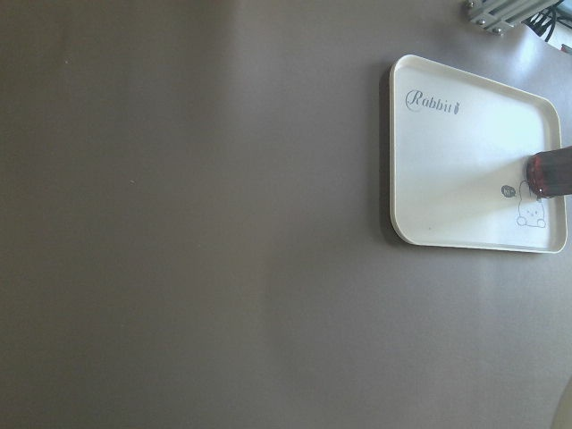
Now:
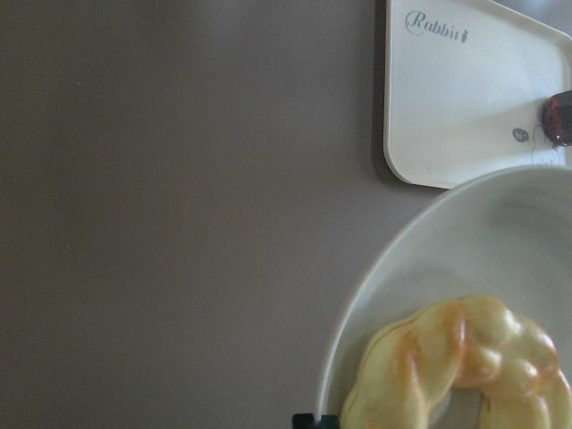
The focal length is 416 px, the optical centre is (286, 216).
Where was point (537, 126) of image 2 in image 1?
[522, 182]
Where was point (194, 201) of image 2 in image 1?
[232, 274]
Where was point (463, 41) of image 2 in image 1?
[455, 113]
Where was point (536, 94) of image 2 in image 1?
[521, 152]
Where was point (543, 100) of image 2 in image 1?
[527, 157]
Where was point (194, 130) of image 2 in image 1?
[231, 212]
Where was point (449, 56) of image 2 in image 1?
[443, 127]
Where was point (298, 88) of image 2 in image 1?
[317, 168]
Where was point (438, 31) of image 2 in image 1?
[434, 106]
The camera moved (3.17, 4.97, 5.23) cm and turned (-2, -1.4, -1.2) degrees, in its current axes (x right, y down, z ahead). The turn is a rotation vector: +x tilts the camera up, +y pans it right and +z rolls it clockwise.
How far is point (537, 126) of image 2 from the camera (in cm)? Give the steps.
Same point in image 1: (522, 182)
Lens distortion: small
With the camera's turn undone = (522, 182) rotated by (2, 1.4, 1.2) degrees = (537, 172)
Disparity in y = 172 - 126 = 46 px
Pixels from centre = 172 - 216 = -44 px
Depth = (focal length · move down - pixels from centre · move ahead) / disparity = (416 · 4.97 - (-44) · 5.23) / 46 = (2067.52 - (-230.12)) / 46 = 2297.64 / 46 = 49.9 cm
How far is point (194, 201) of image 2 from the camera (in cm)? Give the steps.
Same point in image 1: (232, 274)
Lens distortion: small
With the camera's turn undone = (232, 274) rotated by (2, 1.4, 1.2) degrees = (241, 258)
Disparity in y = 258 - 201 = 57 px
Pixels from centre = 258 - 216 = 42 px
Depth = (focal length · move down - pixels from centre · move ahead) / disparity = (416 · 4.97 - 42 · 5.23) / 57 = (2067.52 - 219.66) / 57 = 1847.86 / 57 = 32.4 cm
